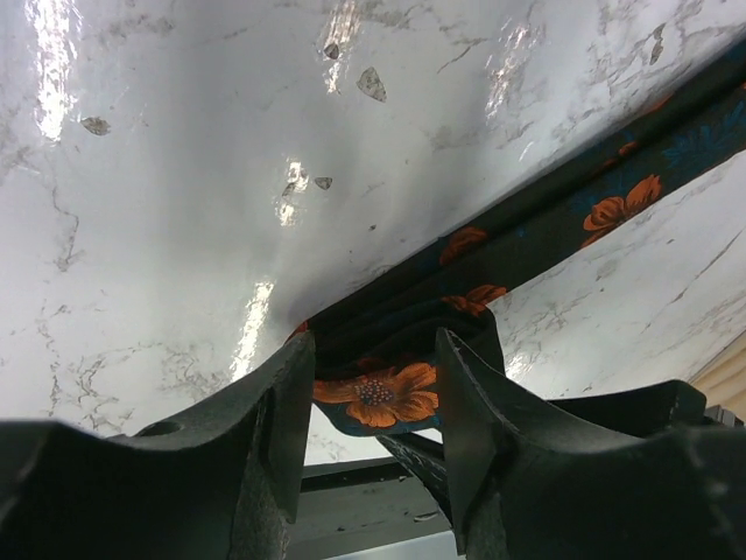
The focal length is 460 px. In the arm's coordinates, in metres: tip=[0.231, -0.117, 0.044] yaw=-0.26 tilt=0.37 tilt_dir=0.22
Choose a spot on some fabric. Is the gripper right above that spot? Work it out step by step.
Fabric: at (377, 368)
Spot straight below the gripper: (343, 269)
Gap right in the picture: about 0.003 m
Gap up in the picture: about -0.026 m
Picture right, in the arm's axes = (cos(yaw), sin(yaw)) = (cos(-0.26), sin(-0.26)) = (0.966, -0.257)
Picture up, in the arm's axes = (-sin(yaw), cos(yaw)) = (0.257, 0.966)
Move = gap right * picture right + gap up * picture up = 0.003 * (0.966, -0.257) + (-0.026) * (0.257, 0.966) = (-0.004, -0.026) m
Goal = tip + move = (0.231, -0.117) + (-0.004, -0.026) = (0.227, -0.143) m
Distance to move = sqrt((-0.004)^2 + (-0.026)^2) = 0.026 m
Lined up (within 0.02 m)? 0.026 >= 0.02, so no
